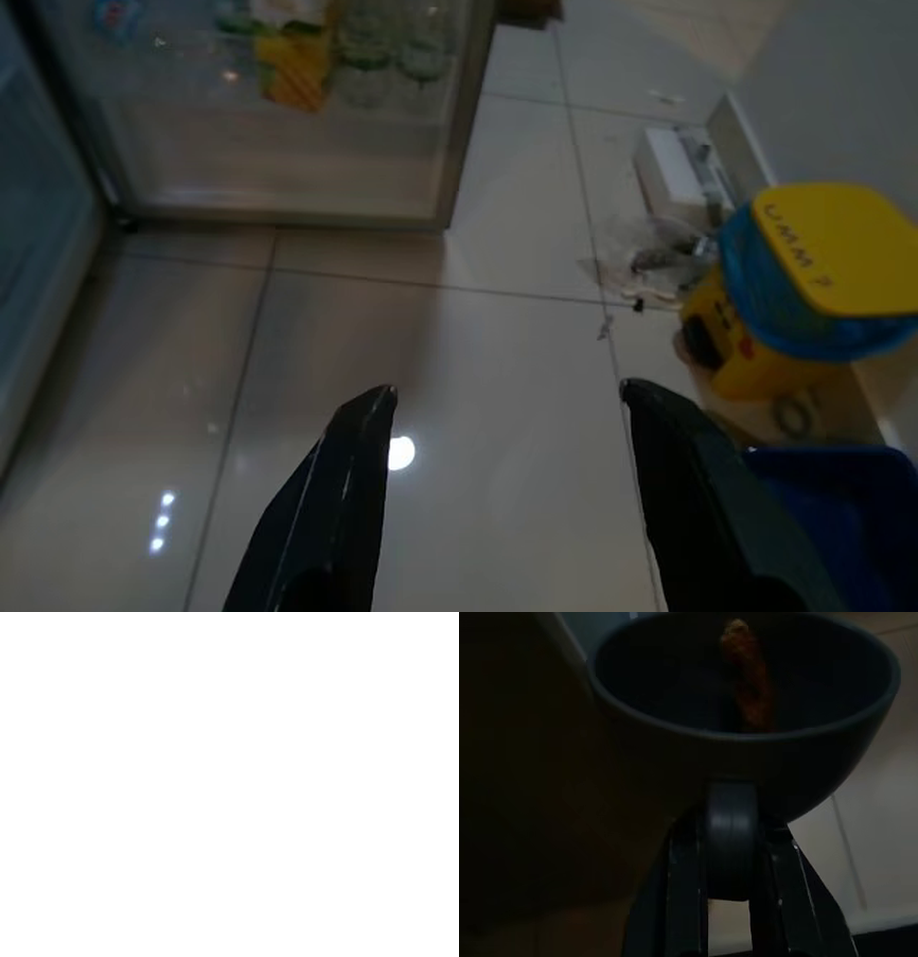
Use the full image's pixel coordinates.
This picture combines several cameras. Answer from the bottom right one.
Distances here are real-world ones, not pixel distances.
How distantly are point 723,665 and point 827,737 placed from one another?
0.088 meters

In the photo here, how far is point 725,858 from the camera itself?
90mm

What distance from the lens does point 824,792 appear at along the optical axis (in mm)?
119

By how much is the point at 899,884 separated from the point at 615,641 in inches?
25.14

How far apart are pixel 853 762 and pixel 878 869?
61.7cm

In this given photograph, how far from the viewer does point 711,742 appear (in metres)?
0.096

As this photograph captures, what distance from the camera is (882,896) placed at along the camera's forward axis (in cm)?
64.8

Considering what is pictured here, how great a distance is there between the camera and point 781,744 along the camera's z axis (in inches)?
3.72

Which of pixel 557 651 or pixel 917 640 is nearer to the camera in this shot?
pixel 557 651

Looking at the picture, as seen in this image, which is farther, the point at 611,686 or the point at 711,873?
the point at 611,686

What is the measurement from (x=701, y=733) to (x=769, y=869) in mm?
34

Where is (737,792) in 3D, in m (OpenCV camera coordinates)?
(0.011, 0.002, 0.100)

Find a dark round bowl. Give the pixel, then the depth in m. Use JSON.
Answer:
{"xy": [803, 760], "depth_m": 0.101}

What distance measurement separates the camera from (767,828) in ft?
0.317

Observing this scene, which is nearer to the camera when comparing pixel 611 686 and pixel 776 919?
pixel 776 919

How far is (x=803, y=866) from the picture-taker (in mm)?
82

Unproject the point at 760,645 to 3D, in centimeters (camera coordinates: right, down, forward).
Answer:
(2.9, -5.6, 17.3)

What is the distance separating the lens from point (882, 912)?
640 mm
